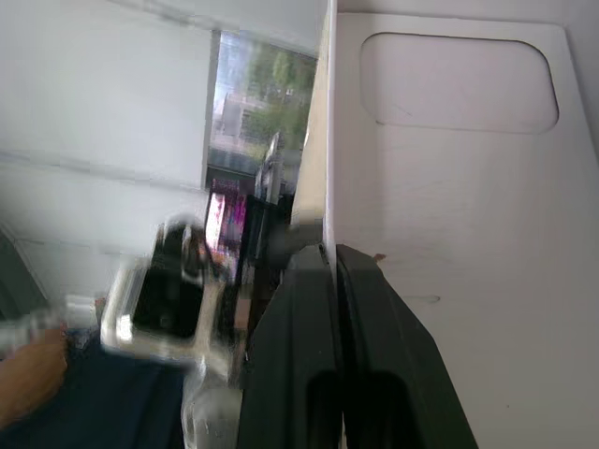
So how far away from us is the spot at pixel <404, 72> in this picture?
6.6 inches

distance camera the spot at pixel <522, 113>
6.6 inches

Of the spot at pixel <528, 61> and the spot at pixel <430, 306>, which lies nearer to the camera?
the spot at pixel <430, 306>

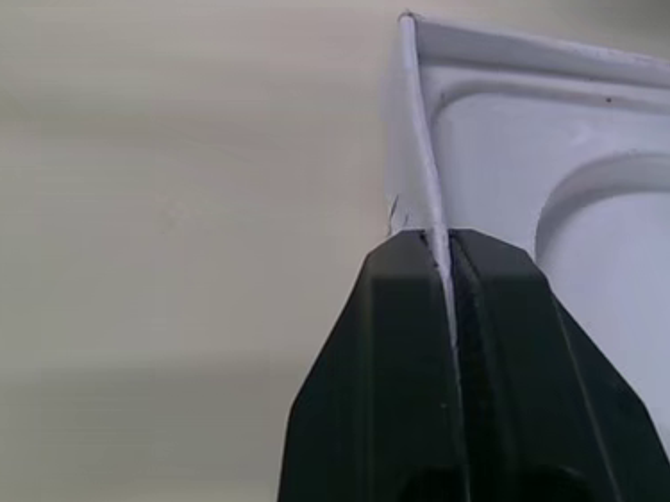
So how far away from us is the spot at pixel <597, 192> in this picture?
4.8 inches

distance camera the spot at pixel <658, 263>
4.7 inches

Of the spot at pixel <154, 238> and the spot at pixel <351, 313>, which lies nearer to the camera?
the spot at pixel <351, 313>

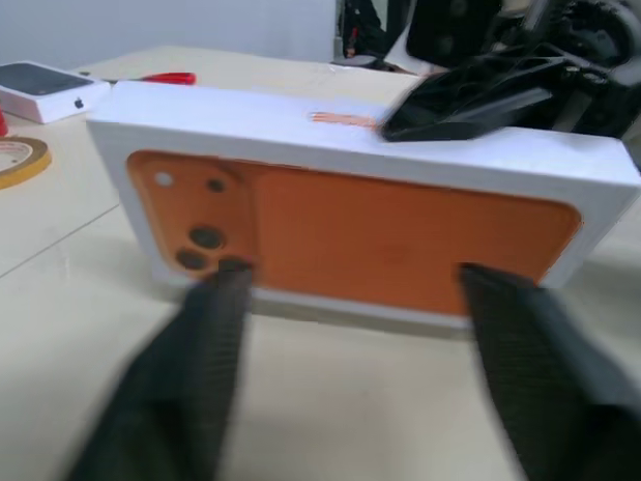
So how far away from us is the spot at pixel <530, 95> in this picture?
5.6 inches

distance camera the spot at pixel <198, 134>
5.5 inches

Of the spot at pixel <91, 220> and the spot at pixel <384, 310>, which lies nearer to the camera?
the spot at pixel <384, 310>

